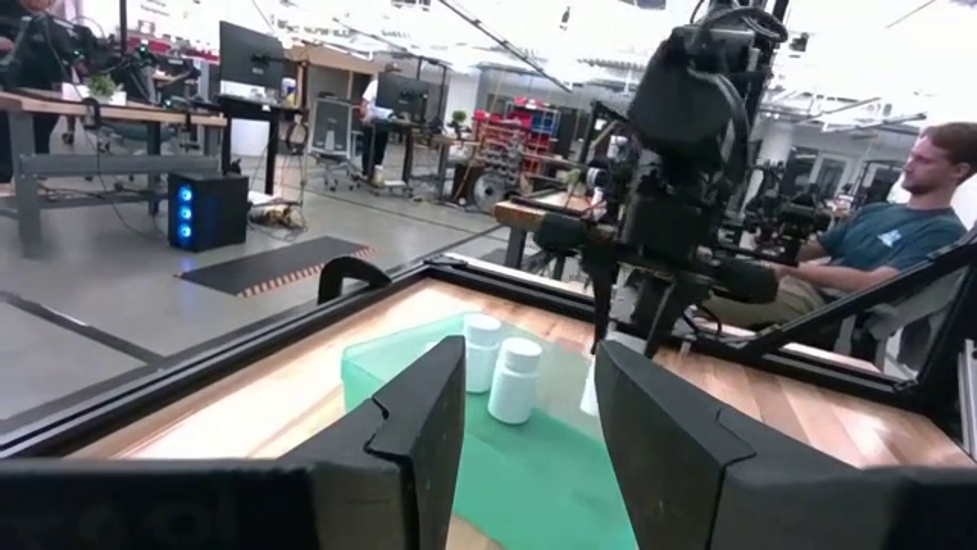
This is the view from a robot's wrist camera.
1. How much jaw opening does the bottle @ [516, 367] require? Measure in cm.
4.1 centimeters
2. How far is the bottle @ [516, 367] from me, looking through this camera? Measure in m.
0.450 meters
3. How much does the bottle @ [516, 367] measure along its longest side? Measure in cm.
8.1 centimeters
